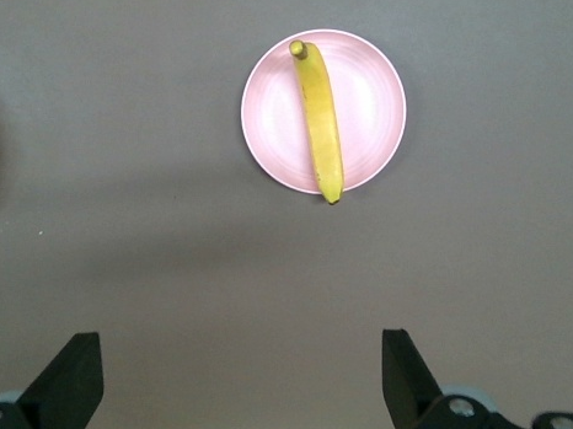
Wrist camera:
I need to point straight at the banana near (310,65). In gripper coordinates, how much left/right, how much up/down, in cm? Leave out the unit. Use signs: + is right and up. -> (5.5, 12.6)
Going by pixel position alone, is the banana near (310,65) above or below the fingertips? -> above
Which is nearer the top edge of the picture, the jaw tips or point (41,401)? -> the jaw tips
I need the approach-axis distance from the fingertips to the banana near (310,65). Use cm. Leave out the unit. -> 37.2
